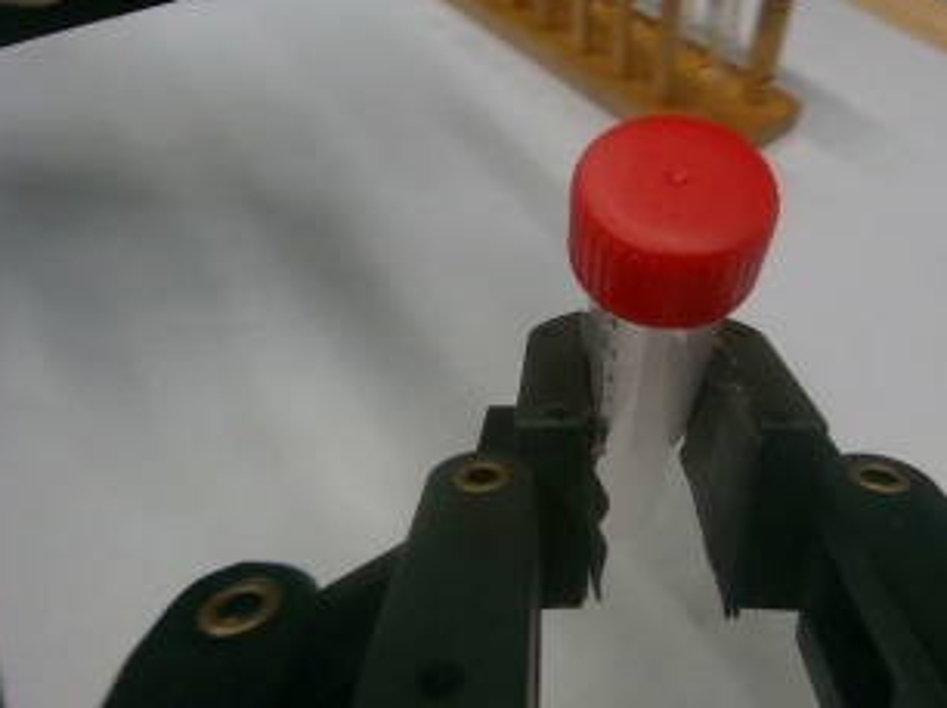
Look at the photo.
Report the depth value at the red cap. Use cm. 6
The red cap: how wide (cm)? 2
